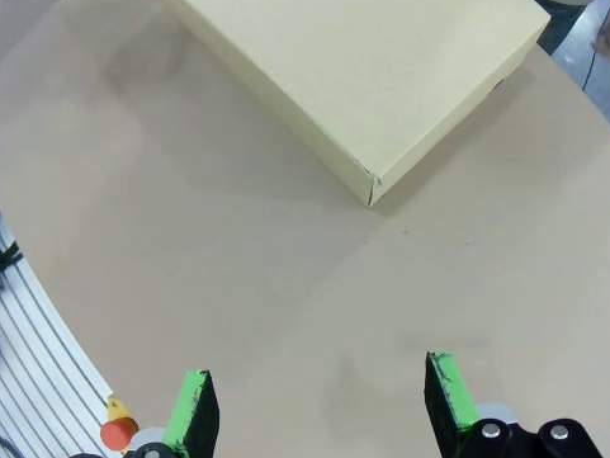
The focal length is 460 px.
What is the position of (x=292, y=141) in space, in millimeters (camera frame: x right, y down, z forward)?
(-13, -87, 455)

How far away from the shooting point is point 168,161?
467 mm

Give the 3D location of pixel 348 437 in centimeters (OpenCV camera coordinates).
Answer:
(4.1, 20.2, 41.6)

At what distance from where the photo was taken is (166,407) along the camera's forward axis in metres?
0.438

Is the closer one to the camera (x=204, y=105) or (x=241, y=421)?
(x=241, y=421)

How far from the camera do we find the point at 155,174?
46.7 cm

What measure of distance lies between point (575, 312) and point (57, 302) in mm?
554

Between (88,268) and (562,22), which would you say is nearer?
(88,268)

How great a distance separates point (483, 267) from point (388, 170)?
0.168 meters

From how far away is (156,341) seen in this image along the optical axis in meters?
0.447

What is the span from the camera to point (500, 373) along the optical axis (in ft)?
1.334

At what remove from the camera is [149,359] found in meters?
0.446

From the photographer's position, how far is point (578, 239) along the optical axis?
413 mm

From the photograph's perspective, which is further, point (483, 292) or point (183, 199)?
point (183, 199)

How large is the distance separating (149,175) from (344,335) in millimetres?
259

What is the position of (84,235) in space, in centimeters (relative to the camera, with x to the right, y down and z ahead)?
(-24.4, 0.7, 46.9)

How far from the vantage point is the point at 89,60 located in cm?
49.6

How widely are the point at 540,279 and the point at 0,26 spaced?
2.545 ft

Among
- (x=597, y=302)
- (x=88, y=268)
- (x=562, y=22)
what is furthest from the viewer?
(x=562, y=22)

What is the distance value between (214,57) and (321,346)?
12.78 inches

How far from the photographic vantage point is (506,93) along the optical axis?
0.438 metres

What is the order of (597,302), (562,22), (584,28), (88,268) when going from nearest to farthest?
(597,302) → (88,268) → (562,22) → (584,28)

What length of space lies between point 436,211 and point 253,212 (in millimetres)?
179
